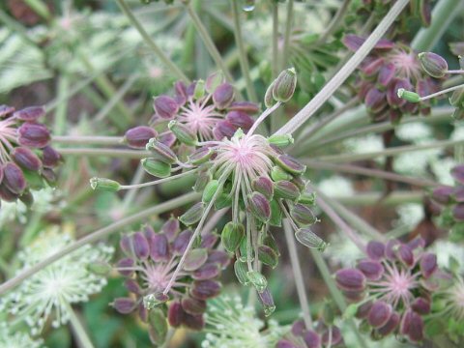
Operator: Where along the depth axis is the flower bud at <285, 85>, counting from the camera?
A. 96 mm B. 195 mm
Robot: B
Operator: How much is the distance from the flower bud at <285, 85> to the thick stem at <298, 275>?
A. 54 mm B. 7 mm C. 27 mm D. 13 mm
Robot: A
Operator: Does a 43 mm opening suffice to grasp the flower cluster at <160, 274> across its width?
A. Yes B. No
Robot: A
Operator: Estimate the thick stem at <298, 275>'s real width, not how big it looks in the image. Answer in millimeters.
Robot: 2 mm
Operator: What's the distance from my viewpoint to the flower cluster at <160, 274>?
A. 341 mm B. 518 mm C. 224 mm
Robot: C
